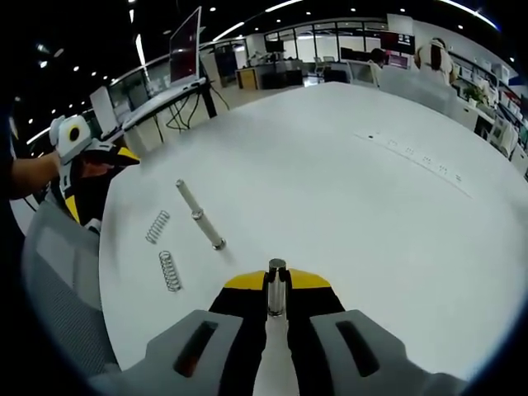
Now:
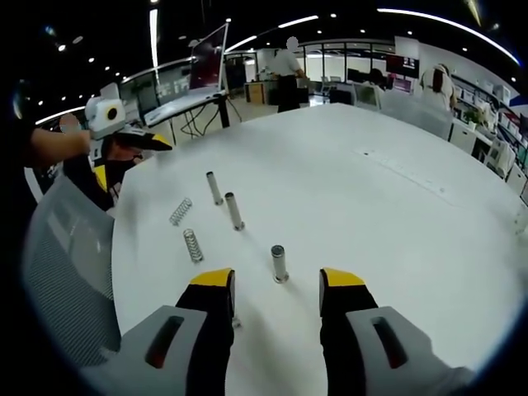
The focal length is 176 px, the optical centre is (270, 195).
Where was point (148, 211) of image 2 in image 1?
[129, 226]
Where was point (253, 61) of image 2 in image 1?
[243, 47]
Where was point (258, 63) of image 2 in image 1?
[248, 49]
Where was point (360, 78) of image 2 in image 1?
[354, 57]
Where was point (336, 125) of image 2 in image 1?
[333, 106]
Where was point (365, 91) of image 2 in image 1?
[361, 69]
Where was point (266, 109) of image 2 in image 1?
[258, 94]
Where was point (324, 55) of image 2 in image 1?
[315, 36]
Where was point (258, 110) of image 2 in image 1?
[250, 95]
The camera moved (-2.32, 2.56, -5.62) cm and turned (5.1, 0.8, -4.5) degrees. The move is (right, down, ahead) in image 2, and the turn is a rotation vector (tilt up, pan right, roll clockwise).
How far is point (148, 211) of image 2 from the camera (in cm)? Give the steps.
In image 1: (129, 226)
Lens distortion: too large to triangulate
Estimated depth ≈ 28.5 cm
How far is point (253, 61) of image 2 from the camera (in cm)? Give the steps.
In image 1: (243, 47)
Lens distortion: too large to triangulate
Estimated depth ≈ 466.5 cm
